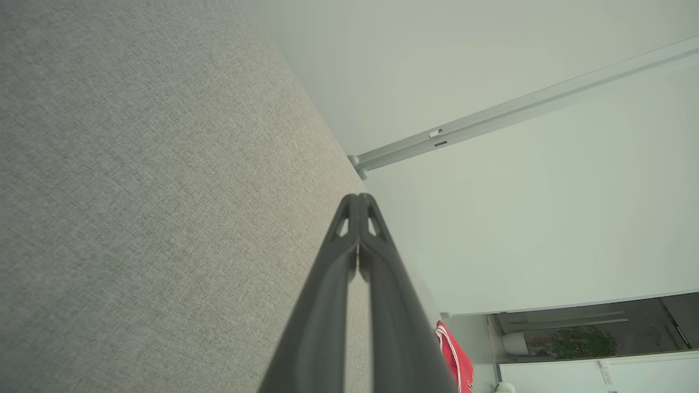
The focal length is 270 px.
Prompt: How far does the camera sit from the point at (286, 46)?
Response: 0.635 metres

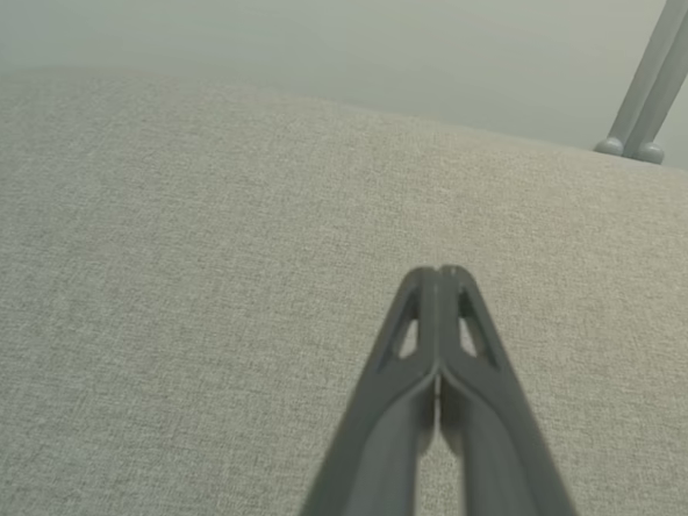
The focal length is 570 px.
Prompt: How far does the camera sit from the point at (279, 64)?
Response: 0.737 metres

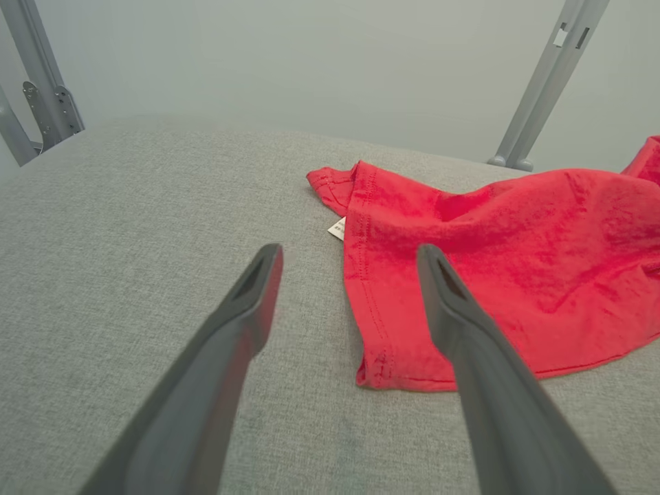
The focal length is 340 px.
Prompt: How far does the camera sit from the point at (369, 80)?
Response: 0.624 metres

